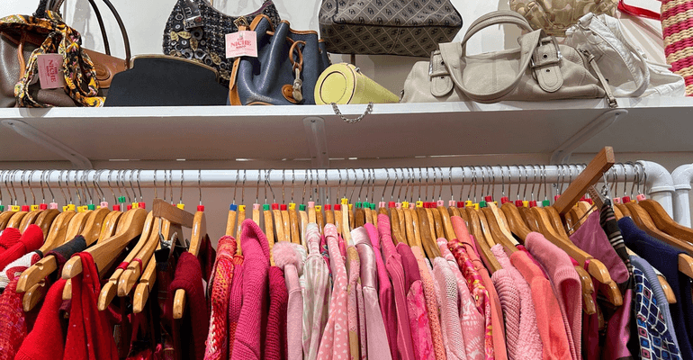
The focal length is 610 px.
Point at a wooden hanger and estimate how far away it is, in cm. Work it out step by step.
Location: (194, 251)
Edge pixels: (175, 318), (203, 211)
Span in the image = √((203 - 175)² + (318 - 211)²) = 111 px
Real span ≈ 18.8 cm
Distance from the camera = focal length · real span / span in the image = 610 · 18.8 / 111 = 103.3 cm
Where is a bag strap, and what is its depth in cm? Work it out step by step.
Location: (479, 24)
Edge pixels: (450, 76), (542, 30)
Span in the image = √((542 - 450)² + (76 - 30)²) = 103 px
Real span ≈ 20.3 cm
Distance from the camera = focal length · real span / span in the image = 610 · 20.3 / 103 = 120.2 cm
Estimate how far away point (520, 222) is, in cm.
110.1
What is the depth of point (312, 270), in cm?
91.4
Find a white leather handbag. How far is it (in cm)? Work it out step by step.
Location: (623, 59)
Edge pixels: (575, 24), (683, 95)
Span in the image = √((683 - 575)² + (95 - 24)²) = 129 px
Real span ≈ 25.8 cm
Distance from the camera = focal length · real span / span in the image = 610 · 25.8 / 129 = 122.0 cm
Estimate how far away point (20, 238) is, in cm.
99.9
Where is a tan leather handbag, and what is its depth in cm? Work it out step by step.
Location: (506, 70)
Edge pixels: (410, 72), (598, 68)
Span in the image = √((598 - 410)² + (72 - 68)²) = 188 px
Real span ≈ 36.5 cm
Distance from the camera = focal length · real span / span in the image = 610 · 36.5 / 188 = 118.4 cm
